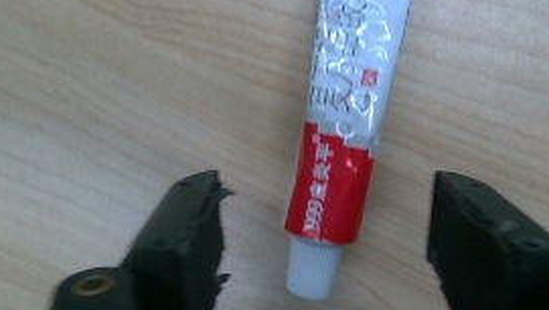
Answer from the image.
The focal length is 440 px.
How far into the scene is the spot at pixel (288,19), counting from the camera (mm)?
120 mm
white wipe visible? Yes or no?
No
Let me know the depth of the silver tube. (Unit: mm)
105 mm
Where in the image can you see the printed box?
No printed box visible
